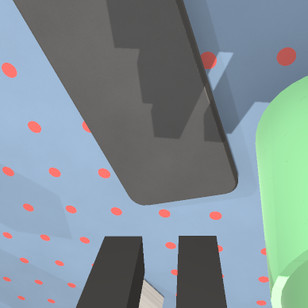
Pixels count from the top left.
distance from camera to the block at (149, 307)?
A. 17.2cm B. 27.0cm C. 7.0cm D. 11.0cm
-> B
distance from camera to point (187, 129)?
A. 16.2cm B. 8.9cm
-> A
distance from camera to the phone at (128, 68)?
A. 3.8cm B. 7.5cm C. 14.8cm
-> C
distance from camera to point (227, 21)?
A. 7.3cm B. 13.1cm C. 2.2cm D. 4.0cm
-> B
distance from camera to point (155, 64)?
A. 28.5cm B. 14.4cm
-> B
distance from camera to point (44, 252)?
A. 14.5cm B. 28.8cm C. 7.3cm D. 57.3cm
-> B
